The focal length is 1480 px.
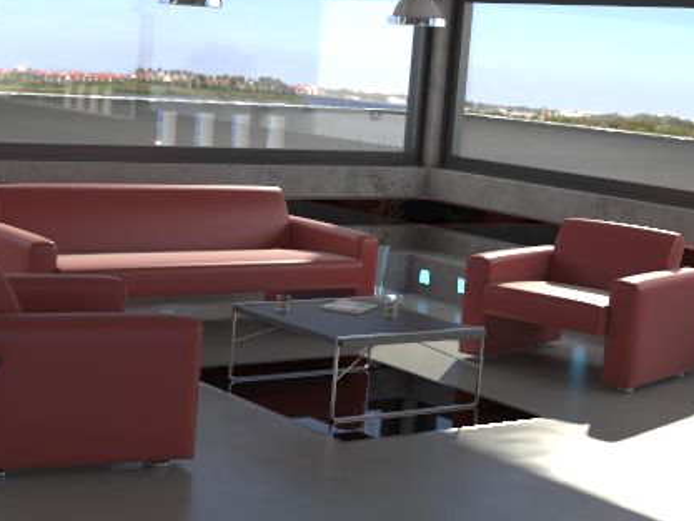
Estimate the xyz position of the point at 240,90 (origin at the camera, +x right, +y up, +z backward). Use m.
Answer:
(-0.81, 1.29, -11.17)

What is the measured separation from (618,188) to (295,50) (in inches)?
105

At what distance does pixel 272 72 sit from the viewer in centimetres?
1132

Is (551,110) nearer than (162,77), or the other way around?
(162,77)

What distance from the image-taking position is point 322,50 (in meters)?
11.6

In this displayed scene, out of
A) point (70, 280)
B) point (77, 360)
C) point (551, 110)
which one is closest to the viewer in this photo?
point (77, 360)

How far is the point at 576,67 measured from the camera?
11245 millimetres

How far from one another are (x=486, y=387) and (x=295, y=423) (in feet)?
5.36

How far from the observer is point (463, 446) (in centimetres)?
729

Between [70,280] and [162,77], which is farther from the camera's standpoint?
[162,77]

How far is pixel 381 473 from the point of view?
670 cm

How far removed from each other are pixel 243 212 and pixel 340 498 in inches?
164

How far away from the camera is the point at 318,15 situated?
11519 millimetres

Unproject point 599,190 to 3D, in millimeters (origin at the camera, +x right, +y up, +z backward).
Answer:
(1848, 518, -11006)

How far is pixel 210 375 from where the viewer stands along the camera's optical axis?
8345 millimetres

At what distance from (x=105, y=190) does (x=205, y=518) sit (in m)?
4.11

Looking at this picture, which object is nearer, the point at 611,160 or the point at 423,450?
the point at 423,450

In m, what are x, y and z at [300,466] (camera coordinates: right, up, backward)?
(-0.21, -0.93, -6.68)

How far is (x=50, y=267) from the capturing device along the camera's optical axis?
8.40 m

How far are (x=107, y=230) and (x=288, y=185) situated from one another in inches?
89.8

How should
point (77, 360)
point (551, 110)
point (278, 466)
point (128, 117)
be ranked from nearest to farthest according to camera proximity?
1. point (77, 360)
2. point (278, 466)
3. point (128, 117)
4. point (551, 110)

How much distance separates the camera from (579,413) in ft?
26.9

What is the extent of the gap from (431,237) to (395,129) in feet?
3.09
